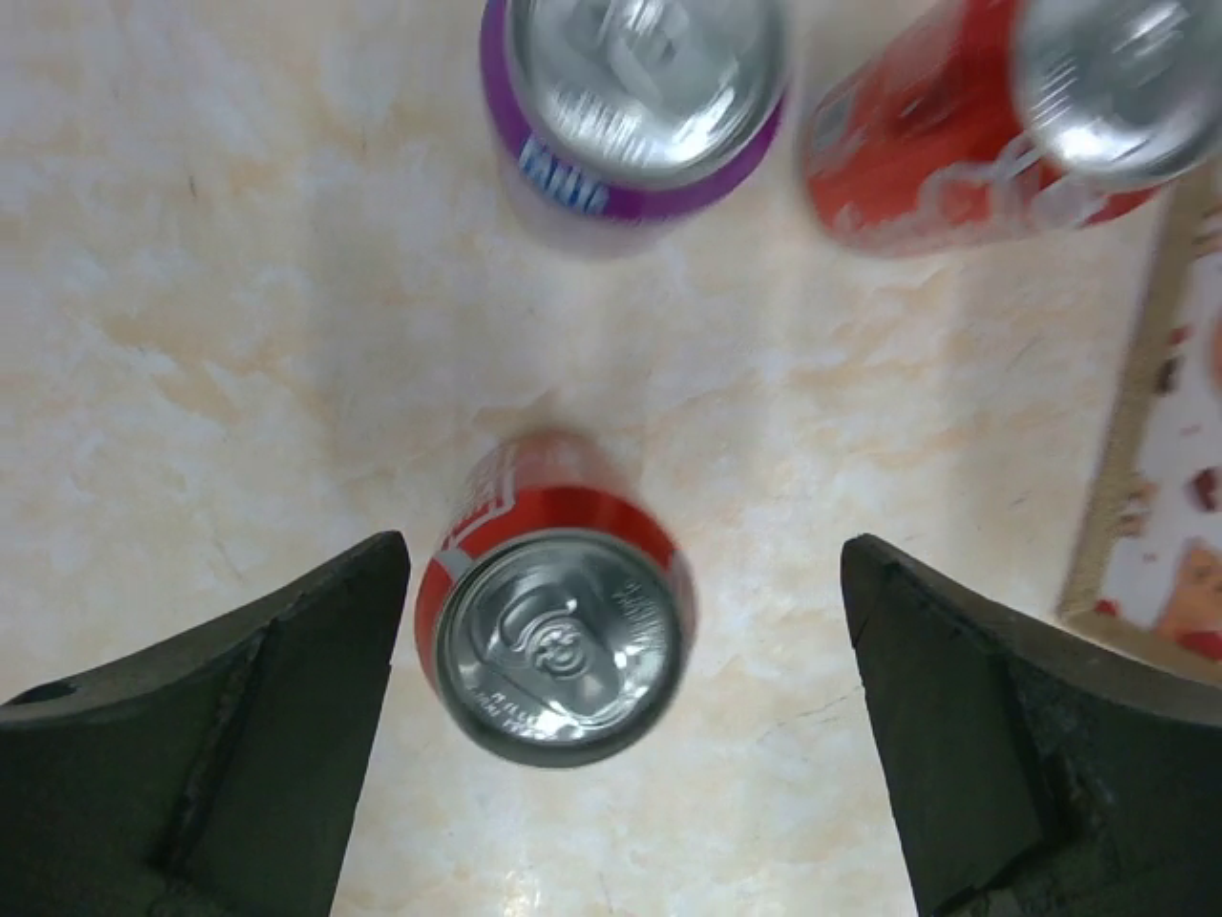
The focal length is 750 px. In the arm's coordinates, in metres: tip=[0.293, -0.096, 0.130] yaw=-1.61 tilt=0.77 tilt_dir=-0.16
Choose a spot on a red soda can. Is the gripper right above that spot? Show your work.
Red soda can: at (558, 597)
Going straight down, the gripper lands at: (622, 548)
Gap right in the picture: about -0.014 m
Gap up in the picture: about -0.011 m
Picture right, in the arm's axes = (cos(yaw), sin(yaw)) = (cos(-1.61), sin(-1.61)) = (-0.039, -0.999)
Picture up, in the arm's axes = (-sin(yaw), cos(yaw)) = (0.999, -0.039)
Move = gap right * picture right + gap up * picture up = -0.014 * (-0.039, -0.999) + (-0.011) * (0.999, -0.039) = (-0.010, 0.014) m
Target = tip + move = (0.293, -0.096) + (-0.010, 0.014) = (0.283, -0.082) m
Distance to move = sqrt((-0.010)^2 + 0.014^2) = 0.017 m
Lined up (within 0.02 m)? 0.017 < 0.02, so yes
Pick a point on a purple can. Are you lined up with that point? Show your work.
Purple can: at (634, 109)
Going straight down, the gripper lands at: (622, 548)
Gap right in the picture: about 0.003 m
Gap up in the picture: about 0.086 m
Picture right, in the arm's axes = (cos(yaw), sin(yaw)) = (cos(-1.61), sin(-1.61)) = (-0.039, -0.999)
Picture up, in the arm's axes = (-sin(yaw), cos(yaw)) = (0.999, -0.039)
Move = gap right * picture right + gap up * picture up = 0.003 * (-0.039, -0.999) + 0.086 * (0.999, -0.039) = (0.086, -0.006) m
Target = tip + move = (0.293, -0.096) + (0.086, -0.006) = (0.379, -0.102) m
Distance to move = sqrt(0.086^2 + (-0.006)^2) = 0.086 m
Lined up (within 0.02 m)? 0.086 >= 0.02, so no
